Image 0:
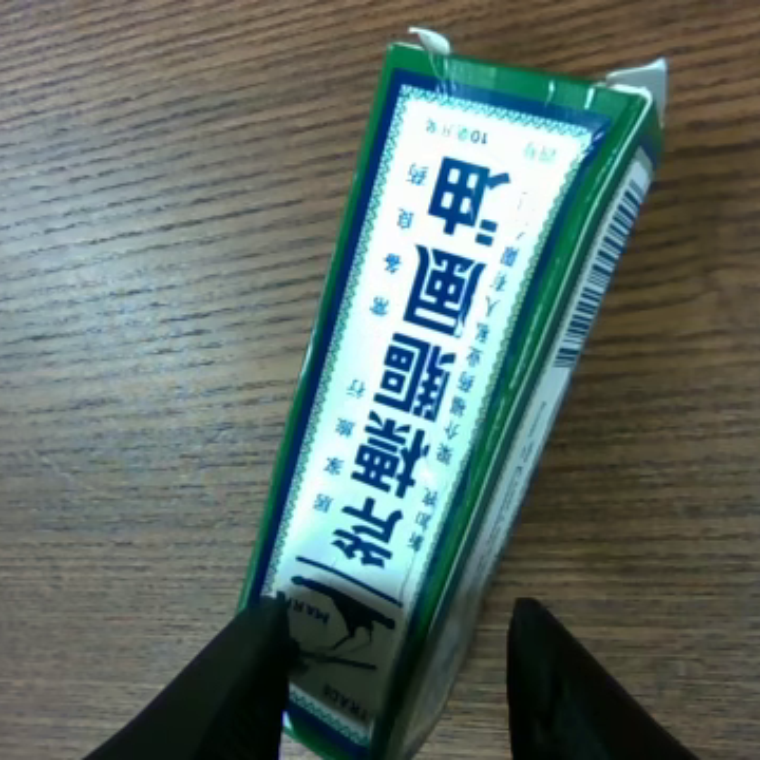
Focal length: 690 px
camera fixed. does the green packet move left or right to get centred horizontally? Left
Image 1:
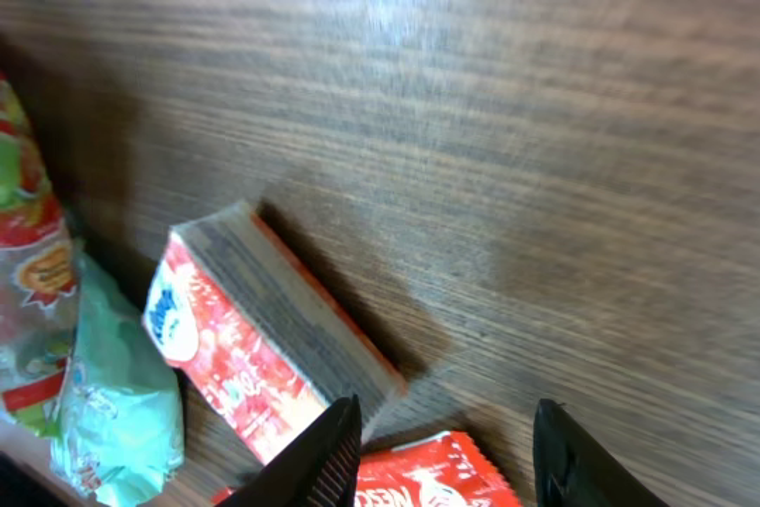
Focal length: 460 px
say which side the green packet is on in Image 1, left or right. Left
